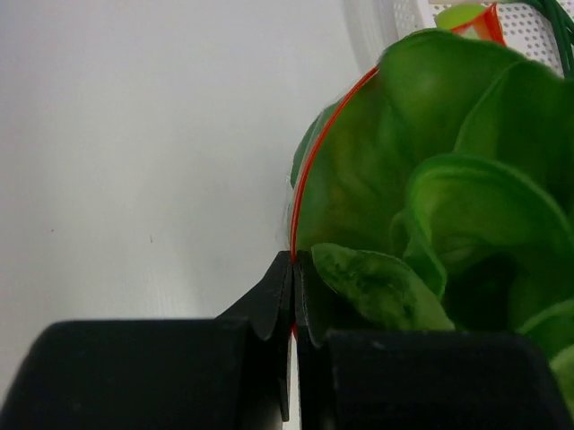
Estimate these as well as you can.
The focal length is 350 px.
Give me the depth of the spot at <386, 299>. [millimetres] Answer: 121 millimetres
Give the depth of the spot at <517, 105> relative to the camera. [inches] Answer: 5.5 inches
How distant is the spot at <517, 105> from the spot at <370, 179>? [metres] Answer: 0.064 metres
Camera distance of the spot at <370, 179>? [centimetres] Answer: 15.6 centimetres
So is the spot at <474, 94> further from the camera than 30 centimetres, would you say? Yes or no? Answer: no
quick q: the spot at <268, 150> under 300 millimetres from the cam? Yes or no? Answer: no
